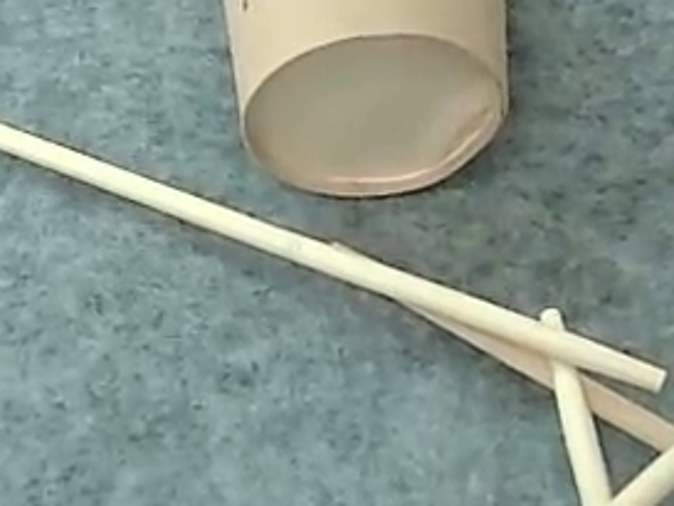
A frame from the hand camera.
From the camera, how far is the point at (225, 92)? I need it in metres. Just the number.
0.222
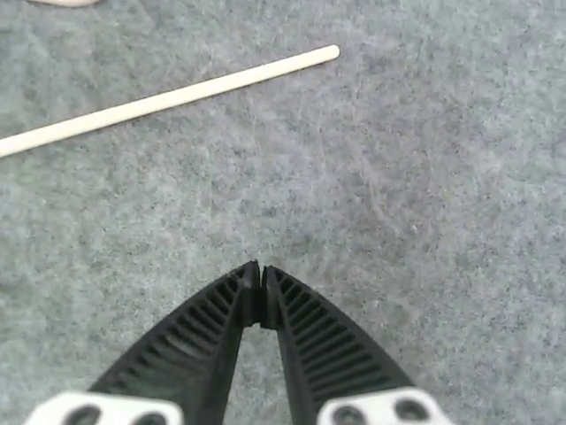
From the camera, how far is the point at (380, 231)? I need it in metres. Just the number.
0.169
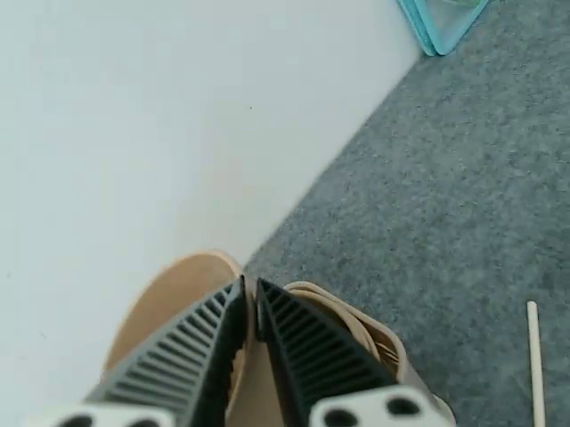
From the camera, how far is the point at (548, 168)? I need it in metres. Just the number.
0.290
